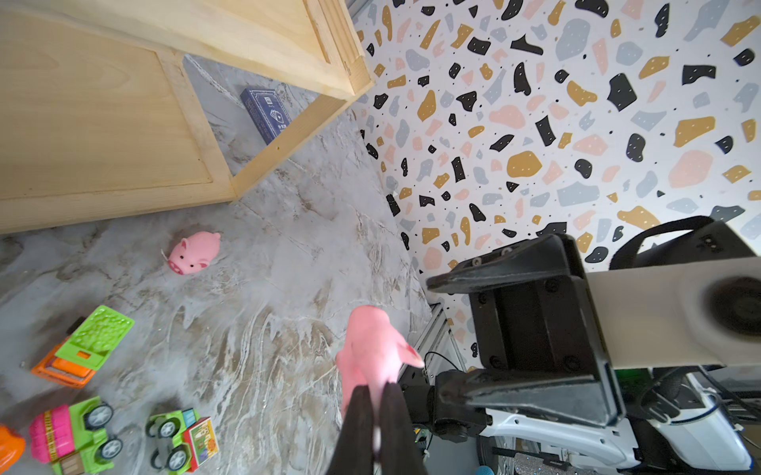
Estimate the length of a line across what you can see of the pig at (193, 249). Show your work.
True size ~ 3.2 cm
Edges: (189, 237), (201, 269)
Apparent size = sqrt((201 - 189)**2 + (269 - 237)**2) = 34 px
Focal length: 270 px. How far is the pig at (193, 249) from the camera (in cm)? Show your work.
Distance from the camera = focal length * true size / apparent size = 270 * 3.2 / 34 = 25.4 cm
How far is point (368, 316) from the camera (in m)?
0.10
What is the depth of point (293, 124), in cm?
24.9
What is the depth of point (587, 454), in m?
0.37
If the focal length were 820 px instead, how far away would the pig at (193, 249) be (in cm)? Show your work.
Distance from the camera = focal length * true size / apparent size = 820 * 3.2 / 34 = 77.2 cm
